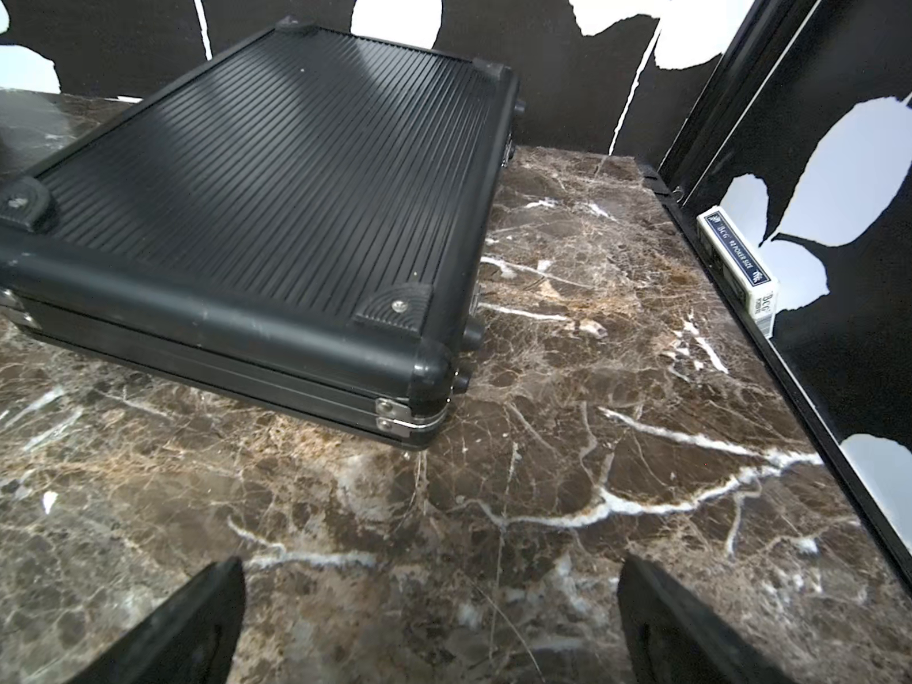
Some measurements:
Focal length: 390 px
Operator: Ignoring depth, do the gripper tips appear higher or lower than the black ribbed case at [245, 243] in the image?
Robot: lower
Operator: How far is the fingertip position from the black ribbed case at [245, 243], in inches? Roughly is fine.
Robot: around 5 inches
